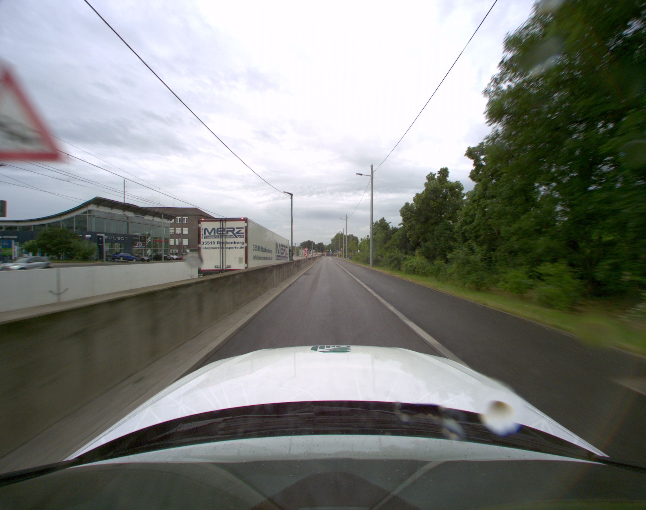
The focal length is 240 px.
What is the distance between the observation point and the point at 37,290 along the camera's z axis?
31.9ft

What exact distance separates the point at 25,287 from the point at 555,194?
2119 centimetres

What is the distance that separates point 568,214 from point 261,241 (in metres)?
14.8

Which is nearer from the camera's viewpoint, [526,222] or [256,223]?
[526,222]

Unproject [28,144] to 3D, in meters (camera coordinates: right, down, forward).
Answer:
(-2.27, -0.82, 1.84)

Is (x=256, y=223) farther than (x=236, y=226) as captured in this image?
Yes

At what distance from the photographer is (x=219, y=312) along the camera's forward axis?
5266mm

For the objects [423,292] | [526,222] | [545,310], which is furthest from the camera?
[526,222]

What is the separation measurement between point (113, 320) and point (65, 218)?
61758 mm

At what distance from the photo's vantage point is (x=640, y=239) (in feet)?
19.1

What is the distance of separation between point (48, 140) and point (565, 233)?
45.4ft

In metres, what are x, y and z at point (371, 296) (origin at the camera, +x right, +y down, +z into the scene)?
(1.51, 1.47, 8.31)

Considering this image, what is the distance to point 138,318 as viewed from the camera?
2.92 m

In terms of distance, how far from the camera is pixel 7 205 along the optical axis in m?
22.6

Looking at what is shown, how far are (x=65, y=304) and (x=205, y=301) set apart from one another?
10395 millimetres

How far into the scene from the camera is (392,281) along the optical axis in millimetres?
11939

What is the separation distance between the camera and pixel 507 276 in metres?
8.89

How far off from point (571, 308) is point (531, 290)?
100cm

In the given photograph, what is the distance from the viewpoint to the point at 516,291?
8.60 metres

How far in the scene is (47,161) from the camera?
184 cm

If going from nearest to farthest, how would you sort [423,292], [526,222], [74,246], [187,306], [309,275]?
[187,306] → [423,292] → [526,222] → [309,275] → [74,246]

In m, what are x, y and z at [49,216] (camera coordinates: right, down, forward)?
(-50.18, -6.57, 43.61)

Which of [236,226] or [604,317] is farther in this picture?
[236,226]
